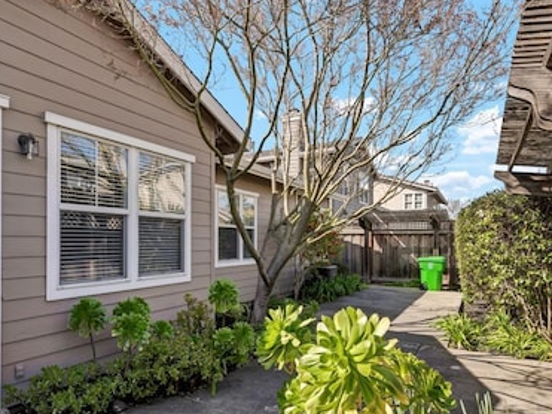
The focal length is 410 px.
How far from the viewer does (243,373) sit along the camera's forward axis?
4550 mm

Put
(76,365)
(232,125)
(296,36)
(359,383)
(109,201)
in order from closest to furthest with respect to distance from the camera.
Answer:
(359,383)
(76,365)
(109,201)
(296,36)
(232,125)

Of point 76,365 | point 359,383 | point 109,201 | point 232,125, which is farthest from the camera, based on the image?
point 232,125

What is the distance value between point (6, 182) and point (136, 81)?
2000 millimetres

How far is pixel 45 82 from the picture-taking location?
3.55 m

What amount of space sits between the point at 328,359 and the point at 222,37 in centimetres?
425

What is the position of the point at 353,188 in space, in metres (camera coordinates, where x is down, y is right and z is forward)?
(-0.32, 1.34, 7.71)

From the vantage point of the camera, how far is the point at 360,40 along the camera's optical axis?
5.48 meters

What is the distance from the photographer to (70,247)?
3.72 meters

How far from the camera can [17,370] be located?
3087 mm

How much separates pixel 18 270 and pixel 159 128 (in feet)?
7.79

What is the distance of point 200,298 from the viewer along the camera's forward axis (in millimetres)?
5469

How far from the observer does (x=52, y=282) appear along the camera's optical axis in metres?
3.44

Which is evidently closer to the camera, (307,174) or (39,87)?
(39,87)

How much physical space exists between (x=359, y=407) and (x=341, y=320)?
30cm

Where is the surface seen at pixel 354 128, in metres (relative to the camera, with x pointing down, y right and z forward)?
(-1.05, 1.03, 5.88)

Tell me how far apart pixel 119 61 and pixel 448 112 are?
4.56m

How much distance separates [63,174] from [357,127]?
3.90m

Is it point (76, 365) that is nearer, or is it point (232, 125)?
point (76, 365)

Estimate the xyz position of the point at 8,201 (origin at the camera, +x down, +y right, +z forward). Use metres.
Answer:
(-0.05, -2.22, 3.12)

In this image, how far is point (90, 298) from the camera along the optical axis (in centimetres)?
371

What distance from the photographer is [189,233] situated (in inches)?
208

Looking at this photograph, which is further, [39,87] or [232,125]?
[232,125]
